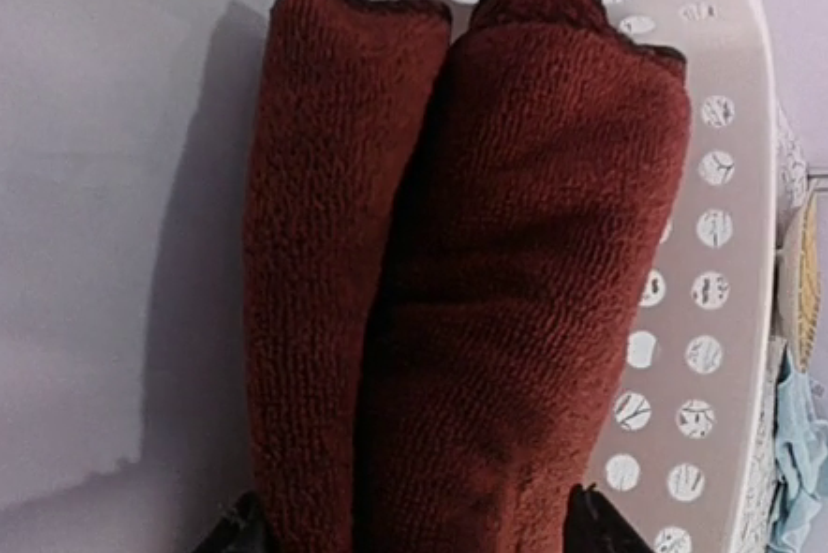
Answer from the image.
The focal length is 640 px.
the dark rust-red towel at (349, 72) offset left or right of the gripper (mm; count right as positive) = -11
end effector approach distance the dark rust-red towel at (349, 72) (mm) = 32
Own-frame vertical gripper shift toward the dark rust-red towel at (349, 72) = up
